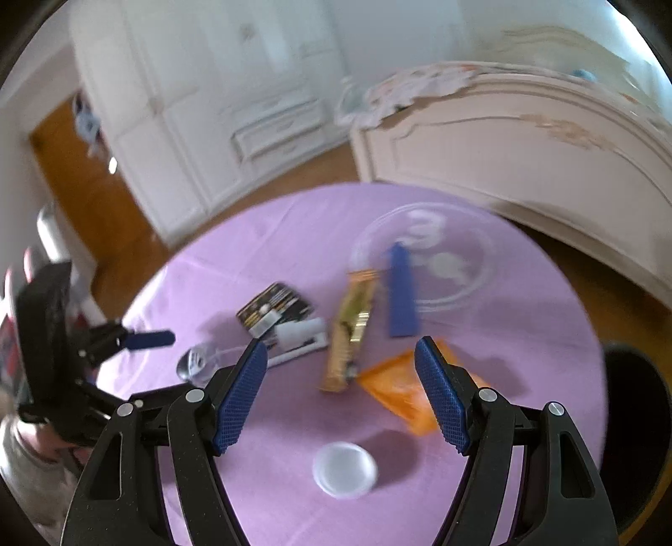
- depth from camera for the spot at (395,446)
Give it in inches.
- 5.5 in
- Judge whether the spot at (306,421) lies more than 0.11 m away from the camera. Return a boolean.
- true
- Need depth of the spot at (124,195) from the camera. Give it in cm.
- 185.1 cm
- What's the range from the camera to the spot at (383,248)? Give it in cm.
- 27.1 cm
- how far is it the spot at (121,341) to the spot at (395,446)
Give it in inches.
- 9.8 in
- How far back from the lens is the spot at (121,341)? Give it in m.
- 0.177 m
